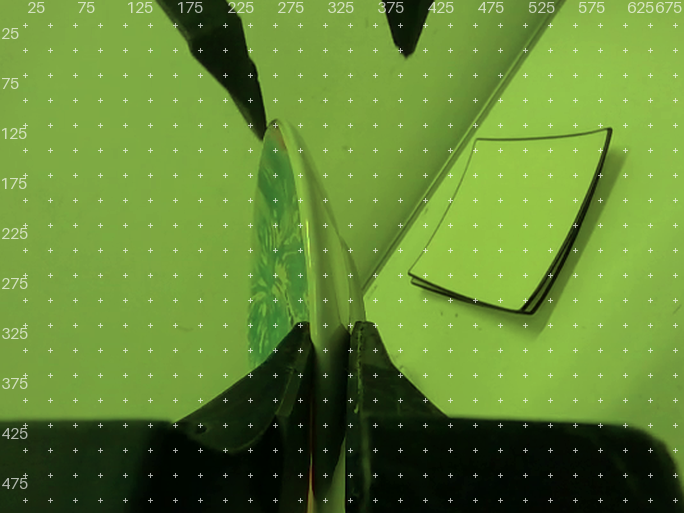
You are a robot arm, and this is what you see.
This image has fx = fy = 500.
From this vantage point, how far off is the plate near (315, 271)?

Around 5.1 inches

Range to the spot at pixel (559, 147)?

Around 22.0 inches

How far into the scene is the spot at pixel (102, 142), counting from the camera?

Around 27.0 inches

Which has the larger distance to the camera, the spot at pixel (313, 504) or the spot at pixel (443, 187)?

The spot at pixel (443, 187)

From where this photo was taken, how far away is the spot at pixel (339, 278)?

Around 5.2 inches

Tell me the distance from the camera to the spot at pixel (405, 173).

Around 33.0 inches

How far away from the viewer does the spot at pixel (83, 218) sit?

Around 28.0 inches

